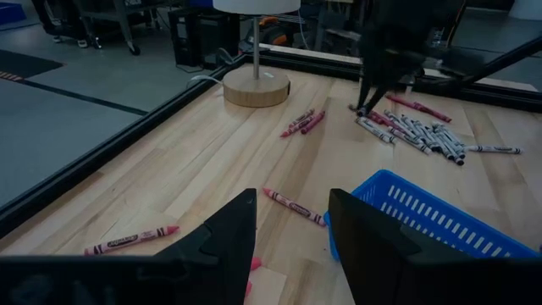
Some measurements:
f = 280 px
In the gripper's forward direction, the gap from the tips to the blue tray at pixel <386, 191> measures 184 millimeters.
The planar move that aligns the end effector with the pink crayon at pixel <106, 246> is 181 millimeters to the left and 129 millimeters down.
Measured against the claw, the blue tray at pixel <386, 191> lies right.
The z-distance from the camera to the pink crayon at pixel <106, 246> is 279 millimeters.
